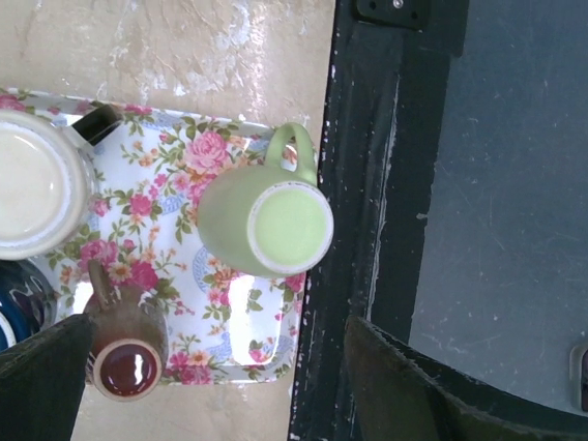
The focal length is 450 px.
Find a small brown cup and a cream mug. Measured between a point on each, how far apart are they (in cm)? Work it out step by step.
Small brown cup: pixel (129, 346), depth ≈ 26.8 cm
Cream mug: pixel (10, 186), depth ≈ 24.1 cm
Gap across the image ≈ 10.9 cm
Depth gap = 26.8 - 24.1 = 2.7 cm
Distance = sqrt(gap across the image^2 + depth gap^2) = sqrt(10.9^2 + 2.7^2) = 11.2 cm
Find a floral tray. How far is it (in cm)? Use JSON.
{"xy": [169, 149], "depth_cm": 34.4}
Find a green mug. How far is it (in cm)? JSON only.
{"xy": [263, 206], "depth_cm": 26.4}
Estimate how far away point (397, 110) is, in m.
0.387
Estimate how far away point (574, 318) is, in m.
0.476
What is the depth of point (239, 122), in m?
0.343
